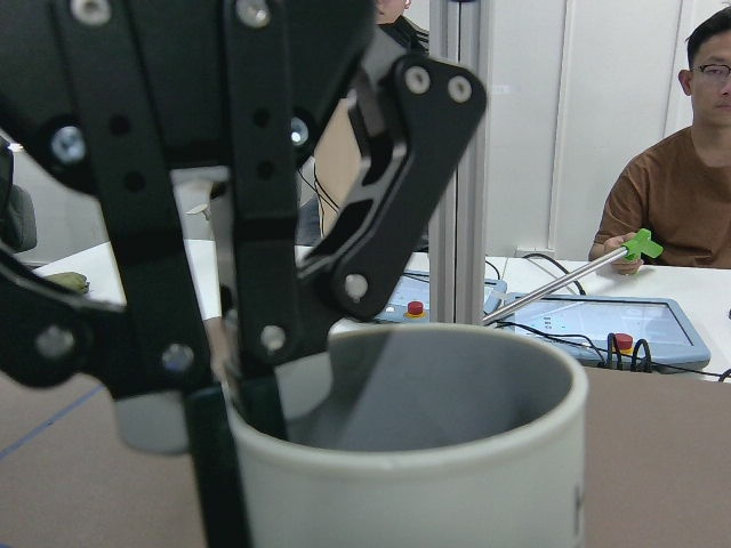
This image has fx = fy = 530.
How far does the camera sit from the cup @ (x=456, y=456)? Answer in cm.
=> 8.7 cm
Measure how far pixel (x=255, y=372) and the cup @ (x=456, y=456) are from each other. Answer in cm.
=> 4.5 cm
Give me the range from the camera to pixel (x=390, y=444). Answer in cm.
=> 15.7 cm
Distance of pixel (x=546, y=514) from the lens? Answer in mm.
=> 97 mm
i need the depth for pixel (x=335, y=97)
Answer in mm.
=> 106 mm
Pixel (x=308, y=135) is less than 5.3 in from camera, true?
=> yes
